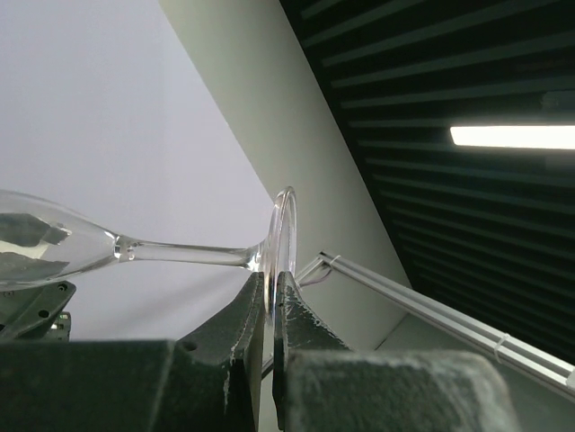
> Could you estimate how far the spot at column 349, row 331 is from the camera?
2.88m
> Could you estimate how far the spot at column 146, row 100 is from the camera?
0.70m
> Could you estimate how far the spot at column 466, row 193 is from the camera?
1.94m
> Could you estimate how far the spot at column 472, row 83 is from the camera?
1.54m
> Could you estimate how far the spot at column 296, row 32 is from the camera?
2.17m
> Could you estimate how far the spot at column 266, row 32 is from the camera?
2.04m
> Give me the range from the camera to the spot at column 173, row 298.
0.82m
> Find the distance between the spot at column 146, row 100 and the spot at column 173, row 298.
0.44m
